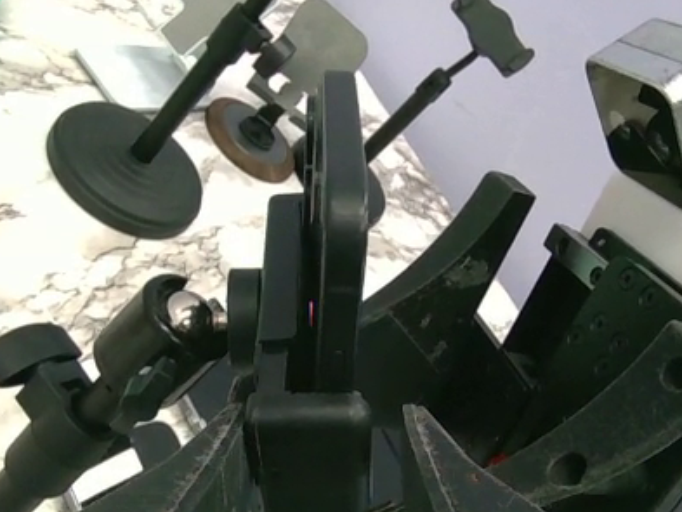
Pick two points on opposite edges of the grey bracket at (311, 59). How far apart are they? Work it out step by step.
Real size ≈ 9.1 cm
Edge pixels: (278, 103), (345, 17)
Apparent size = √((345 - 278)² + (103 - 17)²) = 109 px
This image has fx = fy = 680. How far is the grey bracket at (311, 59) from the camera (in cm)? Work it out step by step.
Distance from the camera = focal length × real size / apparent size = 680 × 9.1 / 109 = 56.8 cm
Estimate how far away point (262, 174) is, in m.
0.599
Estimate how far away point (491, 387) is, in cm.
23.0
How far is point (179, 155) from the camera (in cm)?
51.1
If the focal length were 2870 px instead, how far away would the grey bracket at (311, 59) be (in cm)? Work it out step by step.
Distance from the camera = focal length × real size / apparent size = 2870 × 9.1 / 109 = 239.6 cm
